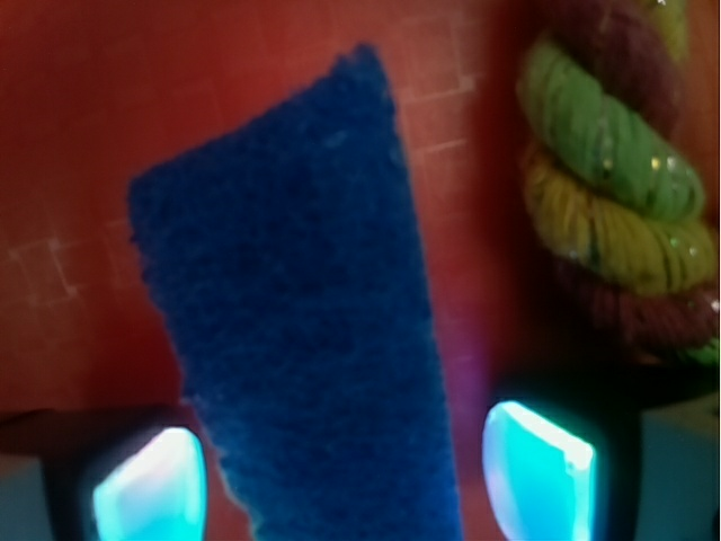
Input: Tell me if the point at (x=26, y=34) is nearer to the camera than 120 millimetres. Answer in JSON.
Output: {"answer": true}
